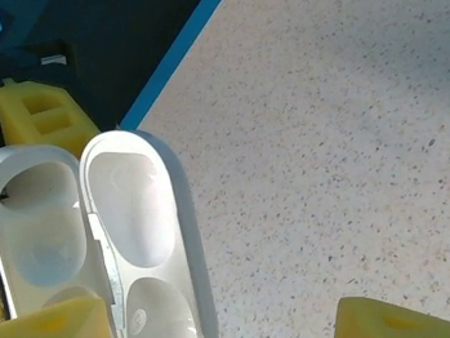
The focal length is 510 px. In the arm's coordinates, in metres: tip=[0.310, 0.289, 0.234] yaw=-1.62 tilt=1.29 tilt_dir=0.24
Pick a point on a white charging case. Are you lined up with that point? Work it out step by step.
White charging case: at (101, 225)
Where the gripper would land if it went straight down: below the picture
Gap right in the picture ≈ -0.017 m
Gap up in the picture ≈ 0.020 m
Picture right, in the arm's axes = (cos(yaw), sin(yaw)) = (cos(-1.62), sin(-1.62)) = (-0.049, -0.999)
Picture up, in the arm's axes = (-sin(yaw), cos(yaw)) = (0.999, -0.049)
Move = gap right * picture right + gap up * picture up = -0.017 * (-0.049, -0.999) + 0.020 * (0.999, -0.049) = (0.021, 0.016) m
Target = tip + move = (0.310, 0.289) + (0.021, 0.016) = (0.331, 0.305) m
Distance to move = sqrt(0.021^2 + 0.016^2) = 0.026 m
Lined up (within 0.02 m)? 0.026 >= 0.02, so no
